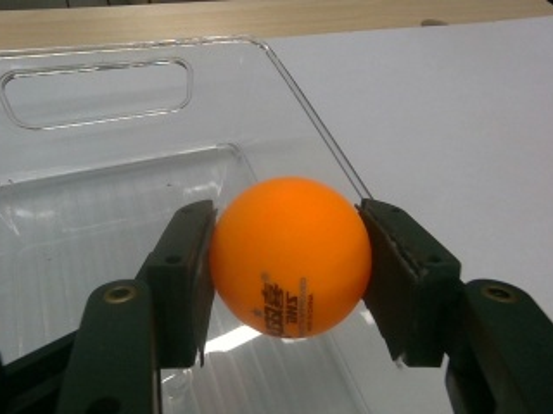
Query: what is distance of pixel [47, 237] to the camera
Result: ~0.184 metres.
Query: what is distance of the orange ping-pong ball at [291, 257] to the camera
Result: ~0.072 metres.
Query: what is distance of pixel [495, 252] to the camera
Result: ~0.246 metres.
